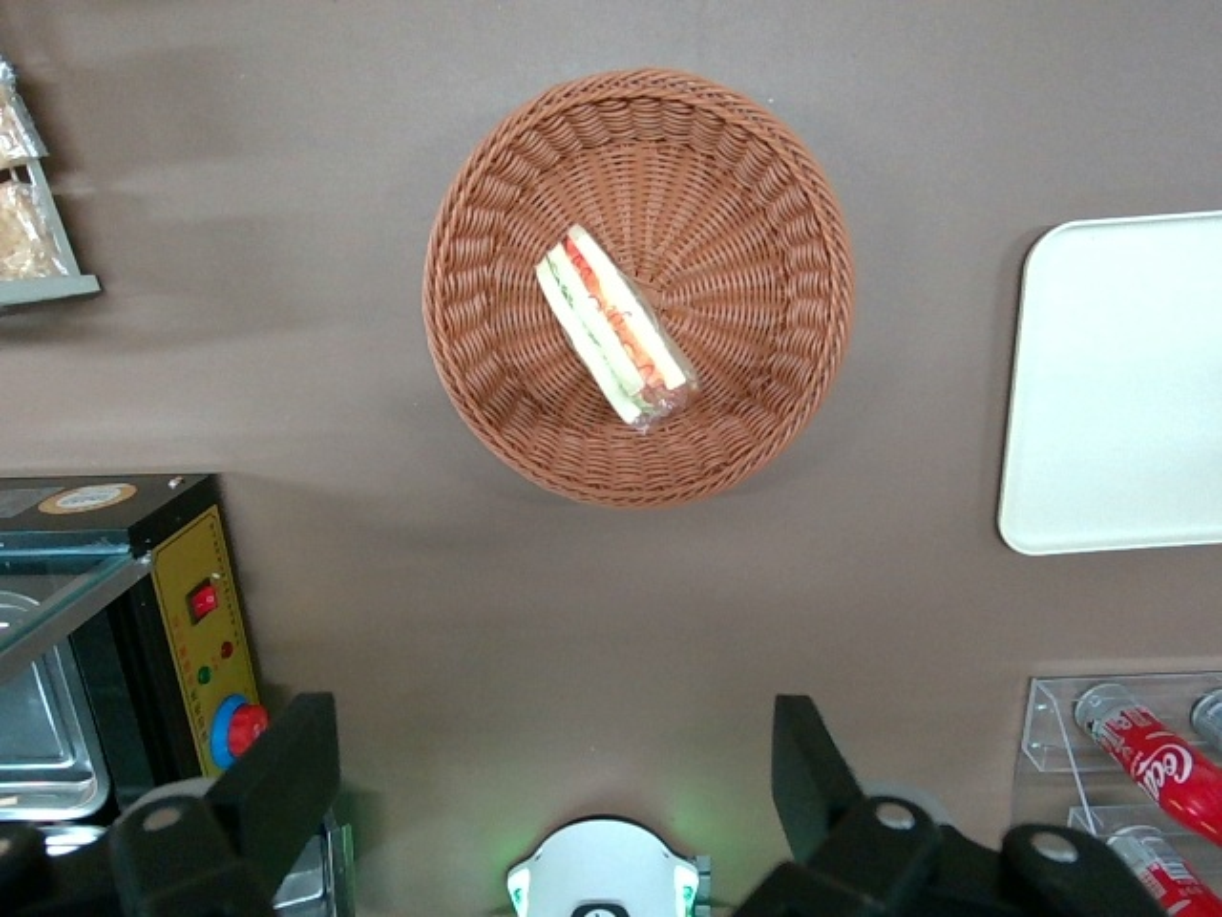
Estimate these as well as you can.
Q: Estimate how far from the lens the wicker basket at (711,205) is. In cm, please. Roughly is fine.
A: 52 centimetres
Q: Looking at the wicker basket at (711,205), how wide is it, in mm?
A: 288 millimetres
